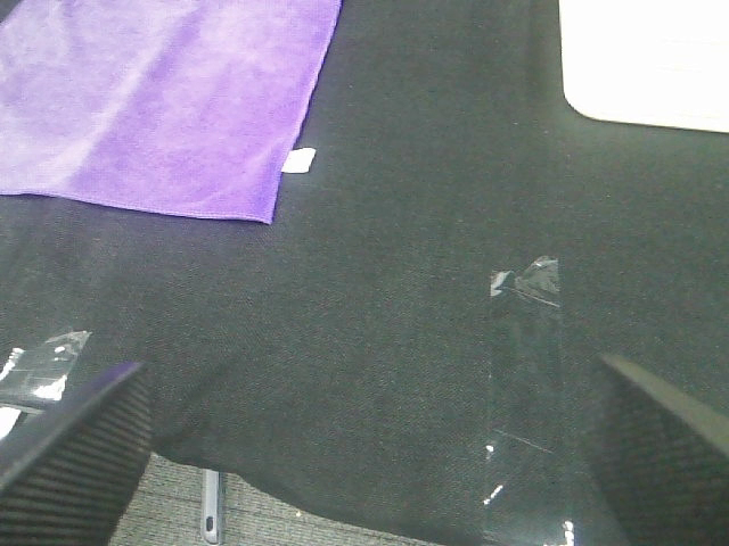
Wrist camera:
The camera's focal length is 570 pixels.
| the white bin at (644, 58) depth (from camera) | 20.0 inches |
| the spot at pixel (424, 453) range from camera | 12.8 inches |
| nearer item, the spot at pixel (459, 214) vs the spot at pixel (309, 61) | the spot at pixel (459, 214) |
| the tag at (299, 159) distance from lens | 17.5 inches |
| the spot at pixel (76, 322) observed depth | 14.6 inches |
